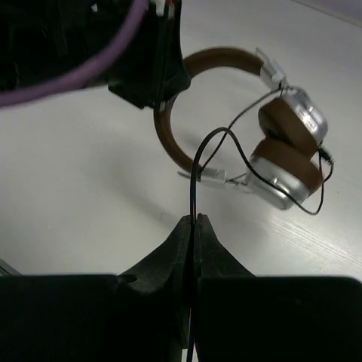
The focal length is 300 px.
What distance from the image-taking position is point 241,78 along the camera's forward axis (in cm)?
53.8

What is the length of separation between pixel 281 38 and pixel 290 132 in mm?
379

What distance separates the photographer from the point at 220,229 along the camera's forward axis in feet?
1.48

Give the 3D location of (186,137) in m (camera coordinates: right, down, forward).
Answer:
(0.010, -0.074, 0.510)

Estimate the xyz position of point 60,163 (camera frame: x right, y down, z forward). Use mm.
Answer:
(-204, -30, 522)

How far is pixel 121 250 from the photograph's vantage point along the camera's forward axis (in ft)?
1.50

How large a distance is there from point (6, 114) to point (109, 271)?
1.164ft

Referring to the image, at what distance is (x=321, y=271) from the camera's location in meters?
0.41

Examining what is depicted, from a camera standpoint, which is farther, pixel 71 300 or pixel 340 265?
pixel 340 265

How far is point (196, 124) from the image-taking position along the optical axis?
0.52 m

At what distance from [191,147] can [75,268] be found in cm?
26.1

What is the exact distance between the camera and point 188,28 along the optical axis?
593mm

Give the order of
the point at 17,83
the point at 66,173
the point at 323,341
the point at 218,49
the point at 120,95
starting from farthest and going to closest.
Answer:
1. the point at 66,173
2. the point at 218,49
3. the point at 120,95
4. the point at 17,83
5. the point at 323,341

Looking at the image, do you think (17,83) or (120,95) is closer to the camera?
(17,83)

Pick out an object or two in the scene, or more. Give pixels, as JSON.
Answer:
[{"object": "thin black cord", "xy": [195, 159]}, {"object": "blurred purple cable", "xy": [96, 66]}]

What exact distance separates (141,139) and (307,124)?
0.31 metres

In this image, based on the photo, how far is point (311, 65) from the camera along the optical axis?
531 mm

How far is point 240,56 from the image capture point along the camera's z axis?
1.039ft
